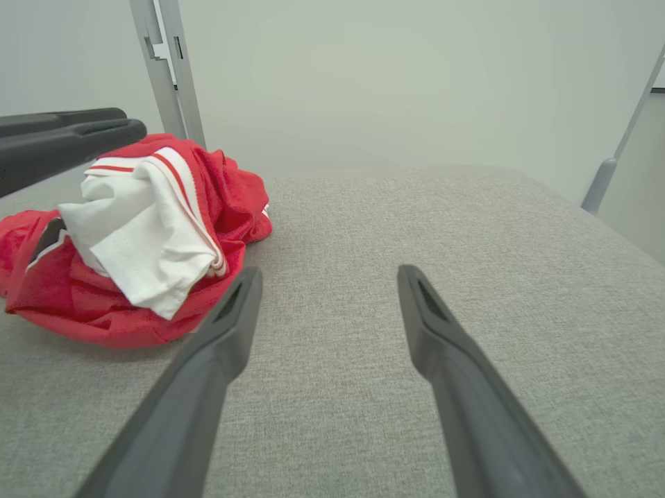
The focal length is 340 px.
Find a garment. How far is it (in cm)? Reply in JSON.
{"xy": [164, 234], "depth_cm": 19.1}
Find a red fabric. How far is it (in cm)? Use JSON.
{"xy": [58, 295], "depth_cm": 21.2}
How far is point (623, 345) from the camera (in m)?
0.220
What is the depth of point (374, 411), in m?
0.185
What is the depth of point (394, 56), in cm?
64.6
